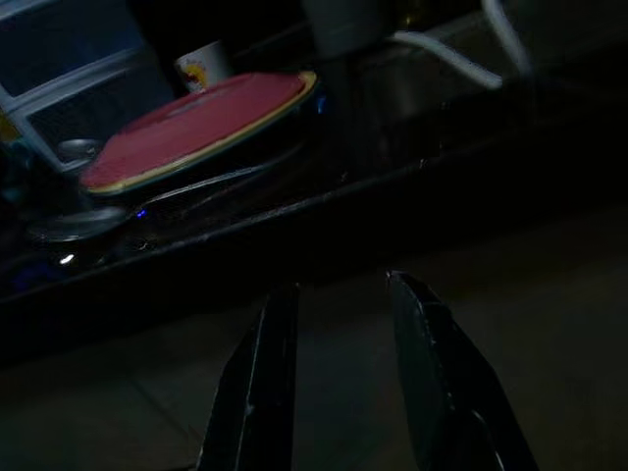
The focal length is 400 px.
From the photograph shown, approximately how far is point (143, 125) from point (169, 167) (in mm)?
109

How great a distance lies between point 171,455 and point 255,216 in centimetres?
28.4

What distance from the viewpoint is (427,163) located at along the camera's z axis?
0.516ft

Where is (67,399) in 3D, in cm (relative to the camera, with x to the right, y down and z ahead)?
(-20.0, 13.9, 32.1)

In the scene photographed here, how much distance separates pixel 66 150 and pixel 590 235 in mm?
500

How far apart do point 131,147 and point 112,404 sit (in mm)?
205

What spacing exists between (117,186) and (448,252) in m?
0.22

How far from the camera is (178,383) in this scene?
0.956 ft

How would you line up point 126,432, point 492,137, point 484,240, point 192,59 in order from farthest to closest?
1. point 192,59
2. point 126,432
3. point 484,240
4. point 492,137

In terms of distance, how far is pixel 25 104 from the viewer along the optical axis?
20.83 inches

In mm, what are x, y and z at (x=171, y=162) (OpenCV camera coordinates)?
(-95, -45, 267)

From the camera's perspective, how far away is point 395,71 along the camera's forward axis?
559mm

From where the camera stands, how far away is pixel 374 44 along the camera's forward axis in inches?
21.97

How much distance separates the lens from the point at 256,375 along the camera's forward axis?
0.07 m

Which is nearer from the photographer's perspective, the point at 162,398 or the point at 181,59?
the point at 162,398

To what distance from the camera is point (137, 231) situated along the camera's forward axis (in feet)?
0.77

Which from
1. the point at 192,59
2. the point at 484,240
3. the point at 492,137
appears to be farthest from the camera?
the point at 192,59

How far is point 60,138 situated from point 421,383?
25.41 inches

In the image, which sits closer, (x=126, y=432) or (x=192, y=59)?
(x=126, y=432)

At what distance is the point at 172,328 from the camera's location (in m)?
0.27

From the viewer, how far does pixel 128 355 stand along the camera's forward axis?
0.28 metres

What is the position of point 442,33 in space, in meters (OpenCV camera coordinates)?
(0.184, -0.278, 0.560)

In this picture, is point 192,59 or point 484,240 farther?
point 192,59
